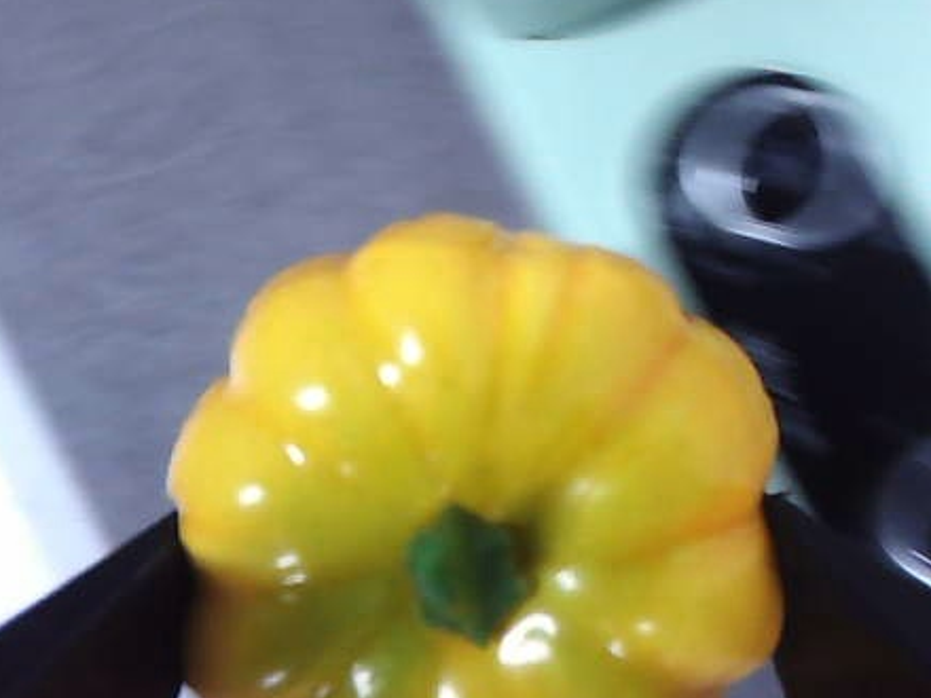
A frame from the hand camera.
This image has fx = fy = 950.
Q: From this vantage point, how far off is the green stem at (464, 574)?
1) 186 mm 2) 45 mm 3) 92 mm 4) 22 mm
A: 3
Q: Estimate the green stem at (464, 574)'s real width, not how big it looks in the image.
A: 13 mm.
